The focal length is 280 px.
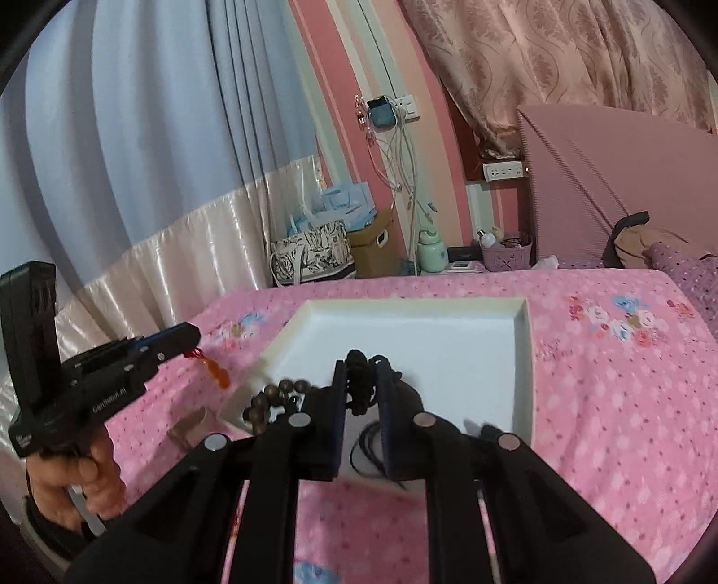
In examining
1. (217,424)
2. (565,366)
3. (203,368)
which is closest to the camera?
(565,366)

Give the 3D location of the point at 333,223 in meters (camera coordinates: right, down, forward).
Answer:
(-0.079, -0.210, 0.801)

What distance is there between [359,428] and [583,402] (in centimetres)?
23.0

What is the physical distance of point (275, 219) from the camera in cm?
85.1

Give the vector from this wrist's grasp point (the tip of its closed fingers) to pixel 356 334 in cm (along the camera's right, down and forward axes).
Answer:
(-0.6, 2.0, 26.4)

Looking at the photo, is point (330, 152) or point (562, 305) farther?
point (330, 152)

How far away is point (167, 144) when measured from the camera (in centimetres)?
48.1

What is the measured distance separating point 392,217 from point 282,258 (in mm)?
495

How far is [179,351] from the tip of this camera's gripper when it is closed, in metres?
0.144

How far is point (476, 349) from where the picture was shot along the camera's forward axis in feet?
0.987

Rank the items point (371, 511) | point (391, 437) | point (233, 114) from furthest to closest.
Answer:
point (233, 114) → point (371, 511) → point (391, 437)

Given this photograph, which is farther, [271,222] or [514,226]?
[514,226]

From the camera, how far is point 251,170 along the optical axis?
0.685 metres

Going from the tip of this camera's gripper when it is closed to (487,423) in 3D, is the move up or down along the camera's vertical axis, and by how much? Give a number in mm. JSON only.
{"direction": "down", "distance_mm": 84}

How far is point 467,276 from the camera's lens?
16.38 inches

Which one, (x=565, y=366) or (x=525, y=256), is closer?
(x=565, y=366)

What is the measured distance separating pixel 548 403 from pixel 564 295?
175 mm

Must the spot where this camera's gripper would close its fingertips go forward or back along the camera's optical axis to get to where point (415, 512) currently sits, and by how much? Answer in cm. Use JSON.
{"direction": "forward", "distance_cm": 4.3}

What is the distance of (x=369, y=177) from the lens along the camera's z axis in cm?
104.3

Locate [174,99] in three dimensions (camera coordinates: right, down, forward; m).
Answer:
(-0.467, -0.492, 0.444)

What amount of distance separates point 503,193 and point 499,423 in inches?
36.12

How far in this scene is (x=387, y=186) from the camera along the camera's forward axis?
3.401 feet

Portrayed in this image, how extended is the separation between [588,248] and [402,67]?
35.61 inches

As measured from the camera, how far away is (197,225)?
2.028ft

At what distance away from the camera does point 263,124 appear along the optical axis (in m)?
0.727

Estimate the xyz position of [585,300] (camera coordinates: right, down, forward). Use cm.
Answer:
(30.3, 0.8, 28.0)

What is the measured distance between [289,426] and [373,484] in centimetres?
18.5
